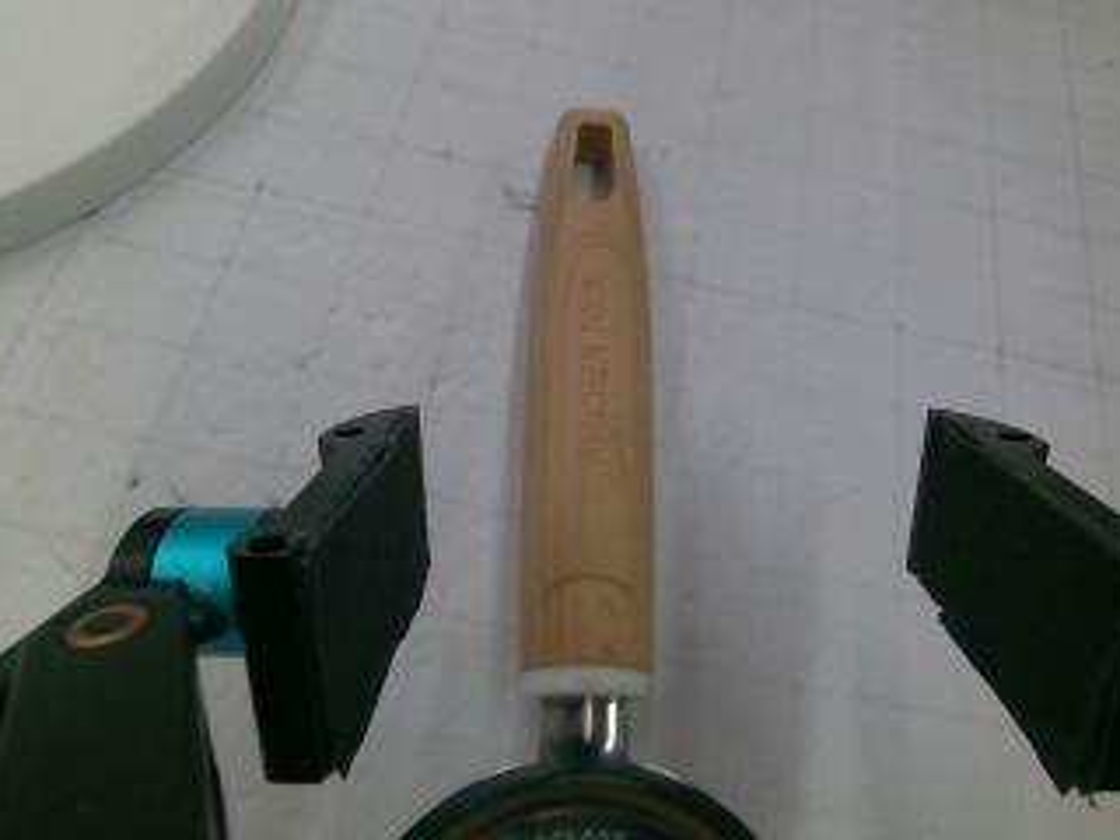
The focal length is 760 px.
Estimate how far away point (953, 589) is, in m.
0.092
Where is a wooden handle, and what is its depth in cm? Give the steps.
Pixel: (586, 446)
Edge pixels: (526, 404), (649, 404)
Size in the image = 649 − 526 = 123 px
True size ≈ 2.2 cm
Distance = focal length × true size ÷ size in the image = 760 × 2.2 ÷ 123 = 13.6 cm
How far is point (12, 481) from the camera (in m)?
0.133
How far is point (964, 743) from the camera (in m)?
0.136
